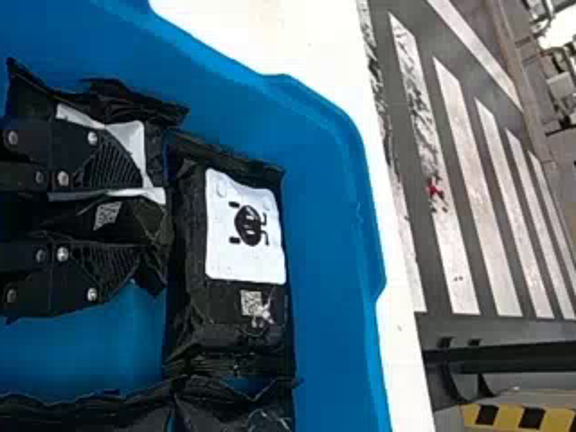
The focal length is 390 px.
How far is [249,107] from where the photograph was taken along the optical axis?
22.9 centimetres

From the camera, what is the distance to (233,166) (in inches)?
9.80

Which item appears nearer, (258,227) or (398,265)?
(258,227)

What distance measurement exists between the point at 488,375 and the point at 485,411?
26.7 cm

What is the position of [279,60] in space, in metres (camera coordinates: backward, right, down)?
(-0.342, -0.008, -0.137)

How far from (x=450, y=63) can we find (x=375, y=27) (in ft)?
4.329

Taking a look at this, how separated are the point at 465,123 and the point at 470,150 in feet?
0.895

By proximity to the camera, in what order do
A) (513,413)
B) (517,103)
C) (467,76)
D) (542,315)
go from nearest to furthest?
(513,413)
(542,315)
(467,76)
(517,103)

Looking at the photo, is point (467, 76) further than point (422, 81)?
Yes

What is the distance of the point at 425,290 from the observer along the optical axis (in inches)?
78.38

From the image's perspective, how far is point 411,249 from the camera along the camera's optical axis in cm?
201.0

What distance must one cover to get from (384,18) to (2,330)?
3.049 m

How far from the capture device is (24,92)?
6.46 inches

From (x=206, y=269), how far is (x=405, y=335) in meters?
0.220

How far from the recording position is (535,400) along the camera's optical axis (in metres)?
2.031

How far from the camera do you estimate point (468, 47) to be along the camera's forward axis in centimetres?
420.4

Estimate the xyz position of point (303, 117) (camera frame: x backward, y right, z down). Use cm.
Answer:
(-24.5, 0.9, -6.1)

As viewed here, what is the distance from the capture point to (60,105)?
0.173 metres

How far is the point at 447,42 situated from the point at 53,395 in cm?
421.7

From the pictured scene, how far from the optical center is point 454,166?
2.830 meters

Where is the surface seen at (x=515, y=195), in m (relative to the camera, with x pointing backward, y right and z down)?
(-3.736, 2.089, -0.192)

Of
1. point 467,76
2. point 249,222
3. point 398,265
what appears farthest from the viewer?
point 467,76
